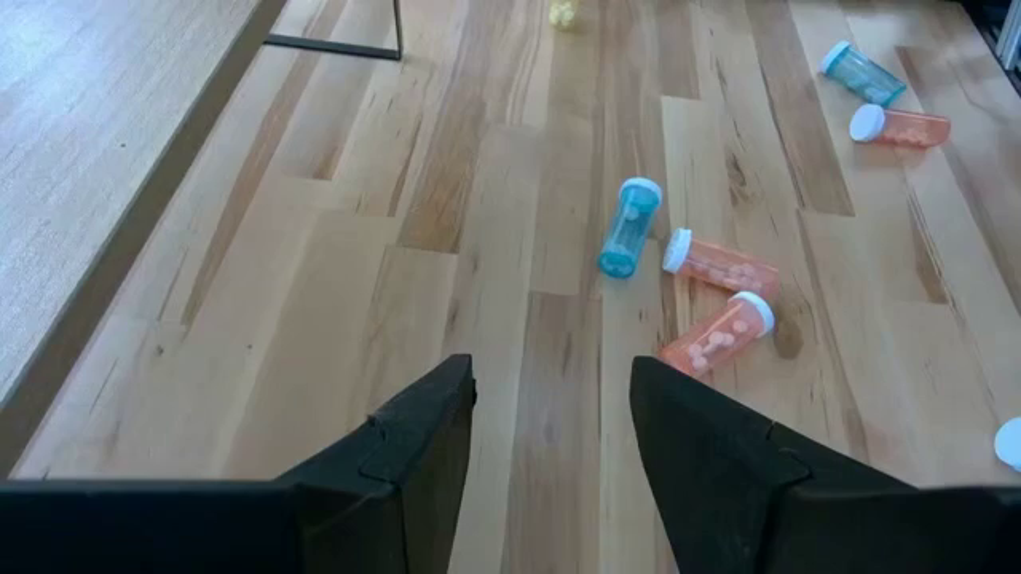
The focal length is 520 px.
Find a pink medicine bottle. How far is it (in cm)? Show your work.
Location: (721, 335)
Opposite edges: (705, 319), (731, 355)
Apparent size = sqrt((731 - 705)**2 + (355 - 319)**2) = 44 px
Actual size ~ 2.4 cm
Distance = focal length * actual size / apparent size = 520 * 2.4 / 44 = 28.4 cm
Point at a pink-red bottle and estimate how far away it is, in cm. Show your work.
Location: (881, 126)
Opposite edges: (851, 122), (950, 130)
Apparent size = sqrt((950 - 851)**2 + (130 - 122)**2) = 99 px
Actual size ~ 7.6 cm
Distance = focal length * actual size / apparent size = 520 * 7.6 / 99 = 39.9 cm
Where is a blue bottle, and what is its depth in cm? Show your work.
Location: (640, 190)
Opposite edges: (613, 277), (646, 178)
Apparent size = sqrt((646 - 613)**2 + (277 - 178)**2) = 104 px
Actual size ~ 6.7 cm
Distance = focal length * actual size / apparent size = 520 * 6.7 / 104 = 33.5 cm
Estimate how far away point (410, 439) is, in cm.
6.8
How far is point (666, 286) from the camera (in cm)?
31.4
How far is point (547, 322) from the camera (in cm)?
29.6
